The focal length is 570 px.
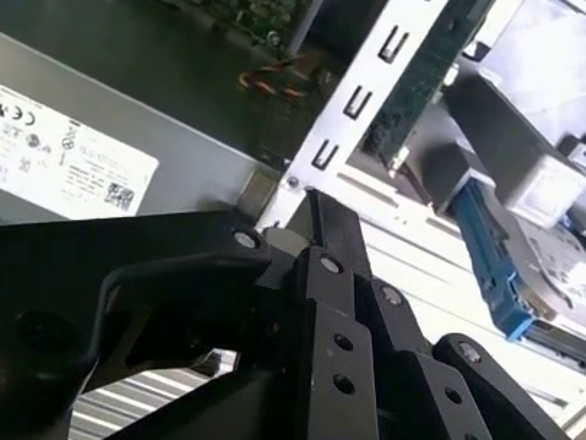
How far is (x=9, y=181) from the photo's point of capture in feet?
0.76

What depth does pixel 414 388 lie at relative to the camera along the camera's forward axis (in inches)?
3.61

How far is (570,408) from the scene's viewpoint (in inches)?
19.85

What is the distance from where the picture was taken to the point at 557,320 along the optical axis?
0.27 m

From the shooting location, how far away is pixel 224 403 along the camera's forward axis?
0.08m

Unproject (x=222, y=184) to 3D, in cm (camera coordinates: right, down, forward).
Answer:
(-2.8, -1.4, 22.8)

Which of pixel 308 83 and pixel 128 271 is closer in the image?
pixel 128 271

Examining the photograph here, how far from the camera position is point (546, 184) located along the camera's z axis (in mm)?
239

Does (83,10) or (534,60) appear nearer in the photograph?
(83,10)

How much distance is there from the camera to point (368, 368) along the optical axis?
88mm

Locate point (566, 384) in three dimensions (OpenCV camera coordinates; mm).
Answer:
(241, 145, 491)

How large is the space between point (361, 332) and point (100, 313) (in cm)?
4.3

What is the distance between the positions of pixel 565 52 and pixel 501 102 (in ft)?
0.24

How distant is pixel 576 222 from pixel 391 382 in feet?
1.07

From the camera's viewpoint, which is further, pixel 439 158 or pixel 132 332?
pixel 439 158

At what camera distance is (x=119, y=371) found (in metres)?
0.09

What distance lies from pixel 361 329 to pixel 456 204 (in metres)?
0.27

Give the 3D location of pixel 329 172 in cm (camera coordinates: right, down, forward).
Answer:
(1.3, -1.7, 20.8)

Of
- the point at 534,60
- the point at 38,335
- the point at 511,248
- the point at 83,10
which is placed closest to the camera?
the point at 38,335

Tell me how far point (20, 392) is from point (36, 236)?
2.8 cm

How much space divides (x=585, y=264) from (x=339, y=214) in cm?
25.4

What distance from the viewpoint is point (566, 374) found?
1.592 feet

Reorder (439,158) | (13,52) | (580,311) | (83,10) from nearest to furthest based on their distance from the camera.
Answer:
(13,52) → (83,10) → (580,311) → (439,158)
